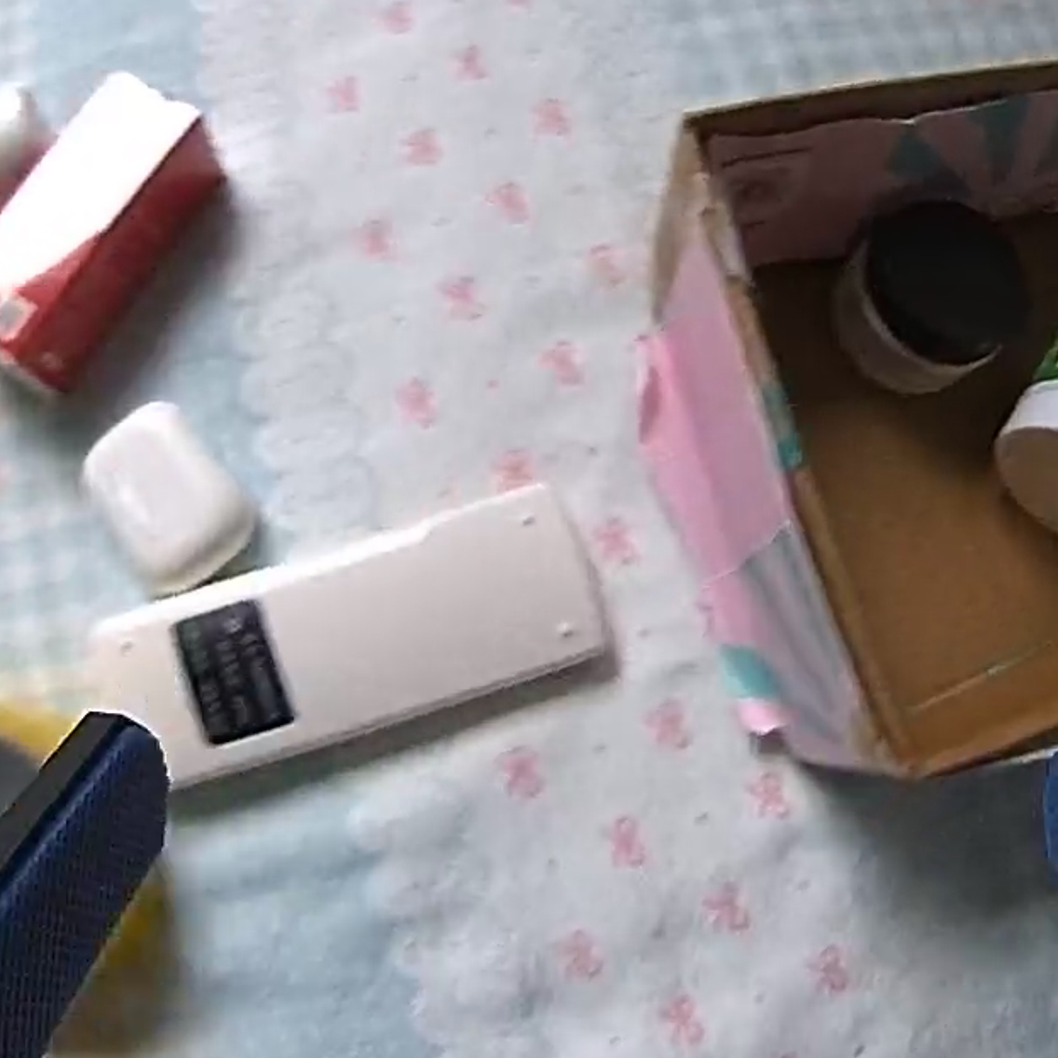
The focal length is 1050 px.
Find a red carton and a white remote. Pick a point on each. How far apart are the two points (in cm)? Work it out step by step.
Red carton: at (85, 257), depth ~ 30.2 cm
White remote: at (357, 641), depth ~ 30.4 cm
Difference in the image plane ~ 15.0 cm
Depth difference = 30.4 - 30.2 = 0.2 cm
Straight-line distance = sqrt(difference in the image plane**2 + depth difference**2) = sqrt(15.0**2 + 0.2**2) = 15.0 cm
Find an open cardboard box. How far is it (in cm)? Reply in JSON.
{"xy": [965, 734], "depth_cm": 23.6}
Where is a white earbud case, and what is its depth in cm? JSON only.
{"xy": [165, 496], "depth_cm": 30.5}
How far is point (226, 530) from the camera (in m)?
0.307
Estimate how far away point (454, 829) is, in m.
0.300
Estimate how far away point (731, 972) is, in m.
0.292
